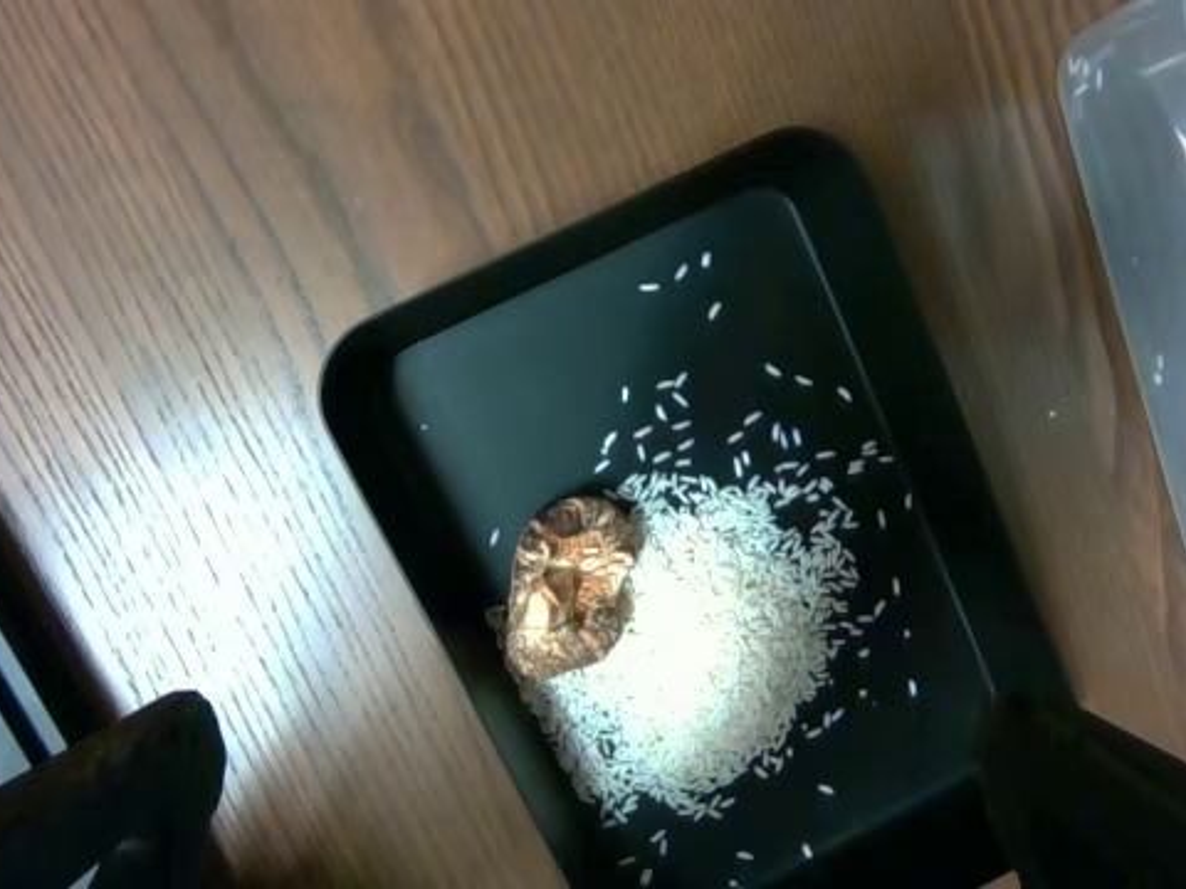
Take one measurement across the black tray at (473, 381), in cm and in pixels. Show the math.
True size ≈ 19.4 cm
Edges: (471, 694), (975, 461)
Size in pixels = √((975 - 471)² + (694 - 461)²) = 555 px
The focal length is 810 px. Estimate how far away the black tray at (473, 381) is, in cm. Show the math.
Distance = focal length · true size / size in pixels = 810 · 19.4 / 555 = 28.3 cm
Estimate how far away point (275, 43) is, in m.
0.268
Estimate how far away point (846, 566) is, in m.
0.307
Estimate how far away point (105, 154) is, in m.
0.266
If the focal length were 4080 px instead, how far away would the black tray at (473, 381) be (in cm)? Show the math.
Distance = focal length · true size / size in pixels = 4080 · 19.4 / 555 = 142.6 cm
